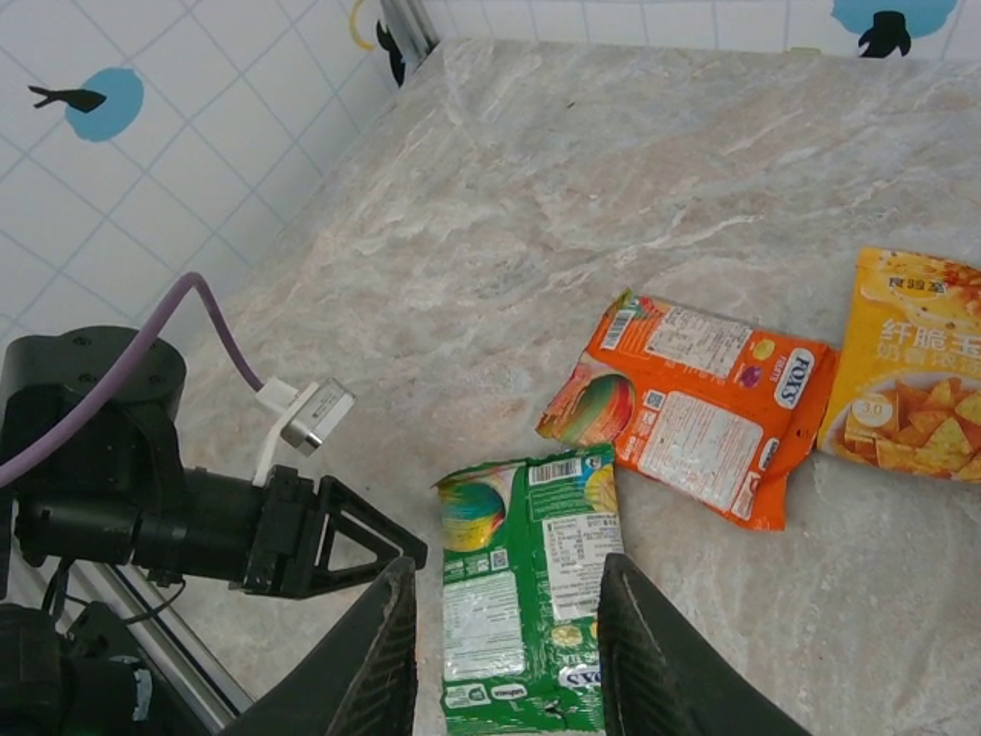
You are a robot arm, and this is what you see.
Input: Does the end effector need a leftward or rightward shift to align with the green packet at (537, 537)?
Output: right
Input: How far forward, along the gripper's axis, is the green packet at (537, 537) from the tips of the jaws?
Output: roughly 8.8 in
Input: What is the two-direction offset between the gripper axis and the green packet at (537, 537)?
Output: right by 0.8 in / down by 7.4 in
